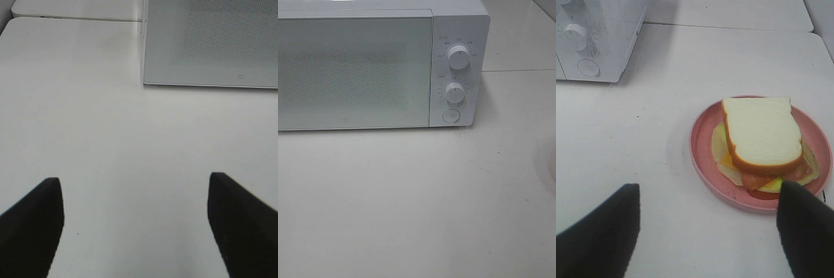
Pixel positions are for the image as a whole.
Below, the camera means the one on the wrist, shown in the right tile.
The round pink plate at (x=703, y=150) lies ahead of the gripper tips, along the gripper axis, by 11 inches.
The sandwich at (x=761, y=130) is located 11 inches from the end effector's fingertips.
